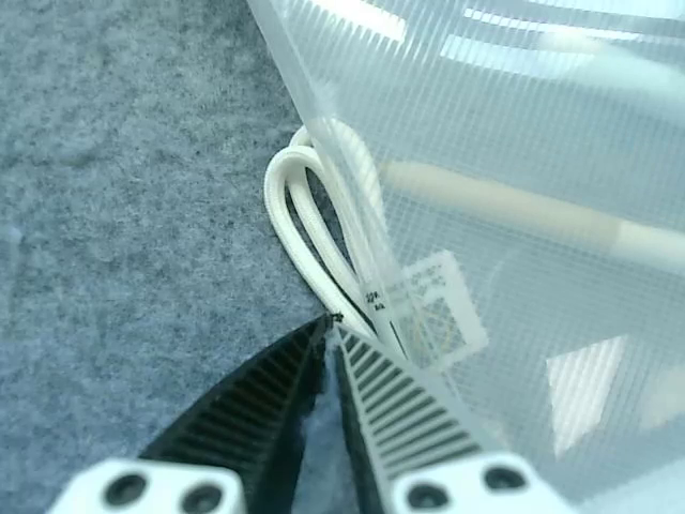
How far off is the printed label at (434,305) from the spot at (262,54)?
9.0 centimetres
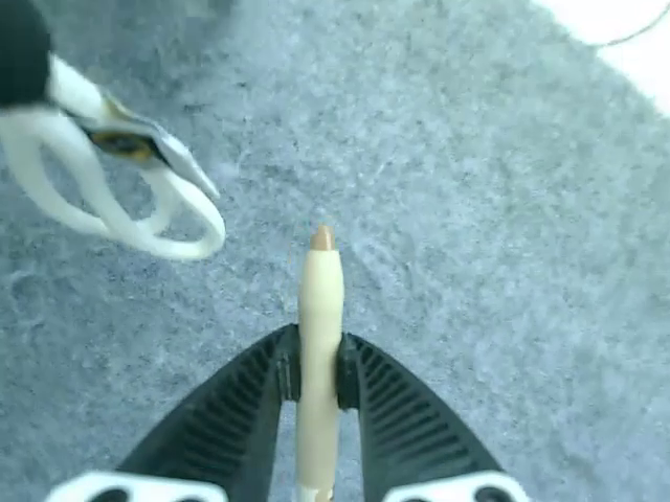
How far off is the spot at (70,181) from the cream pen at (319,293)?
14.0 centimetres
